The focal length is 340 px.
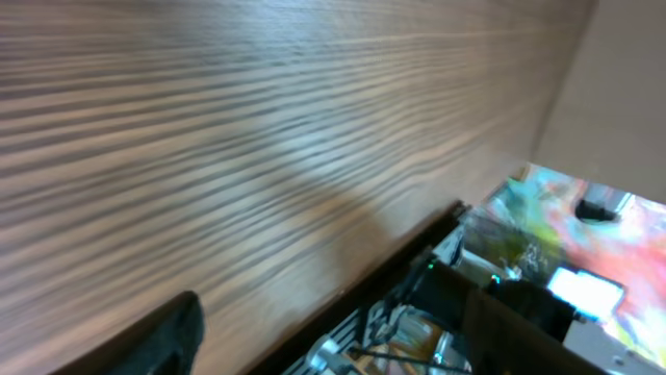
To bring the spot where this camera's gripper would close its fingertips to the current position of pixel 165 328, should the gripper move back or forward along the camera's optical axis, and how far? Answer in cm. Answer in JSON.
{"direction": "back", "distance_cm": 1.9}

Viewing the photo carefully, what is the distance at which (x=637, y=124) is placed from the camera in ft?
1.927

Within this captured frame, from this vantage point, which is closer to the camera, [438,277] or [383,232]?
[383,232]

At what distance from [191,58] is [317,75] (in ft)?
0.235

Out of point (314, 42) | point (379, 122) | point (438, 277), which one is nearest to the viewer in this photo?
point (314, 42)

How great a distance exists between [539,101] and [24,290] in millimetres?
685

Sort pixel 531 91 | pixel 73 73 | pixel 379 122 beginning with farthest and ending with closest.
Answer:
pixel 531 91 > pixel 379 122 > pixel 73 73

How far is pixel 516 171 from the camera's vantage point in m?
0.677

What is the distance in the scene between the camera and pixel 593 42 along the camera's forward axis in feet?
2.007

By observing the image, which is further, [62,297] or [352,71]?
[352,71]

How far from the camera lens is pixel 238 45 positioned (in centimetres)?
14.6

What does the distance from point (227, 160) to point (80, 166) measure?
0.198ft

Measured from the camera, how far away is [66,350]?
147mm

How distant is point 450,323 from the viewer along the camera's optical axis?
34.6 centimetres

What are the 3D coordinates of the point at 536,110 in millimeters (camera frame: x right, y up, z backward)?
(358, 137, -592)

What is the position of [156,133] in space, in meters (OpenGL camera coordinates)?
(-0.072, 0.022, -0.137)

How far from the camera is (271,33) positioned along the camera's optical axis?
15.5 cm

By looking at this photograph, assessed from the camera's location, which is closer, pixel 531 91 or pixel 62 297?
pixel 62 297

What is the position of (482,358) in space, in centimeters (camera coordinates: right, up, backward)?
(3.7, -4.3, -8.4)

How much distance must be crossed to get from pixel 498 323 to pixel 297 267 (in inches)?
7.46

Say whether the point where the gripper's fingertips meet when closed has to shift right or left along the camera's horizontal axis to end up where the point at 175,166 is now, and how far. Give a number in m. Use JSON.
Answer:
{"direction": "left", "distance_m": 0.069}

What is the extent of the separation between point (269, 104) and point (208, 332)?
146 mm

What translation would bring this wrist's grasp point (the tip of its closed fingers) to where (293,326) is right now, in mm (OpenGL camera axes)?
(-33, -83, -189)

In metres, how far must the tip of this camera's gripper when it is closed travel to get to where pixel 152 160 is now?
0.098

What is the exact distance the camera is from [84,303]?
0.145 metres

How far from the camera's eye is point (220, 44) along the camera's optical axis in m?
0.140

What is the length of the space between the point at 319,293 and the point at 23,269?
0.208 meters
